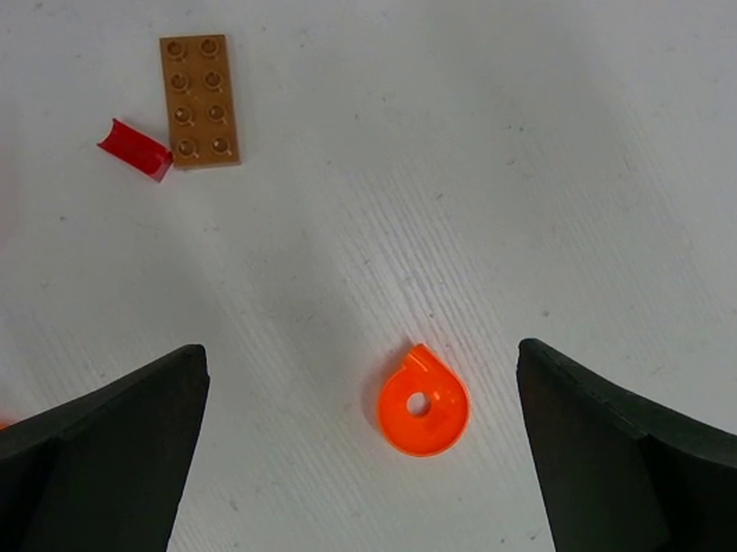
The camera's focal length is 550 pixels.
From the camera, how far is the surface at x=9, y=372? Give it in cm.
27
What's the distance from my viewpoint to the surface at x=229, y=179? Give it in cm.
28
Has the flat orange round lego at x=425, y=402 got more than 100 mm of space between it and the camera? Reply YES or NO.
YES
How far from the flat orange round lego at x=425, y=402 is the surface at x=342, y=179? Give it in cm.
12
